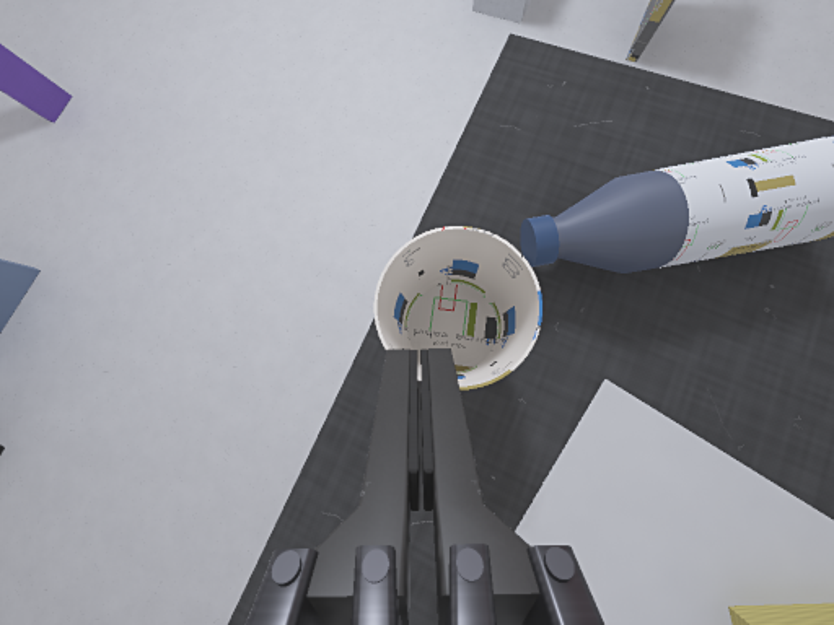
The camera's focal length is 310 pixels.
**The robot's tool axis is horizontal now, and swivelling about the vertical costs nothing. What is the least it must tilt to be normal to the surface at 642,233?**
51°

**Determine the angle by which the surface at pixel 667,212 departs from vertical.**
76°

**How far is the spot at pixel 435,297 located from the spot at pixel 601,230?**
10.6 cm

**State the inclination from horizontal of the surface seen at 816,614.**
90°

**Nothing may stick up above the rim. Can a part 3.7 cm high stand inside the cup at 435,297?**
Yep

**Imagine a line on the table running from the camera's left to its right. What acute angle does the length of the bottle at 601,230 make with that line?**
9°

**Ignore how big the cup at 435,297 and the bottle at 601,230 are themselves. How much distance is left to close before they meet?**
2.7 cm

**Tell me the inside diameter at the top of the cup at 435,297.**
7.1 cm

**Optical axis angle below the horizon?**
79°

